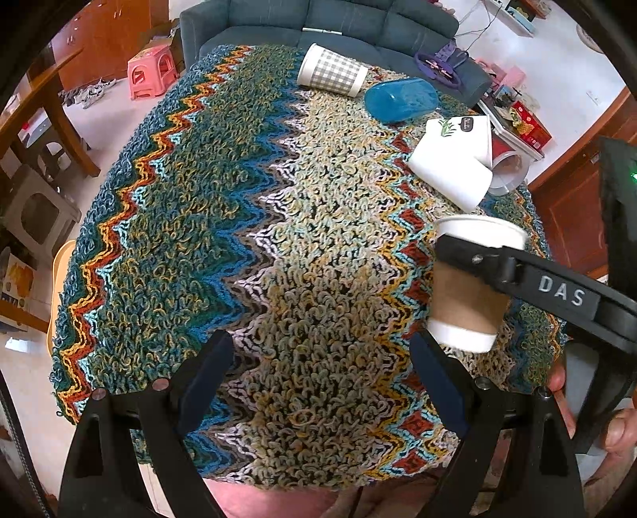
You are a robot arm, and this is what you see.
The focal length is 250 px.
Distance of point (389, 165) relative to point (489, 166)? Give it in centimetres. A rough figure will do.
It's about 13 centimetres.
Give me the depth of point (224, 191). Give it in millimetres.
Roughly 191 millimetres from the viewpoint.
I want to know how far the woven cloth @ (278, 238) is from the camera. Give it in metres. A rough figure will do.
0.18 metres from the camera.
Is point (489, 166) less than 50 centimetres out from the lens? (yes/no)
Yes
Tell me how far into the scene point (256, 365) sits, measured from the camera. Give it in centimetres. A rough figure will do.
Close to 15 centimetres.
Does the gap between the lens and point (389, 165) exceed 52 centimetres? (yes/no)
No
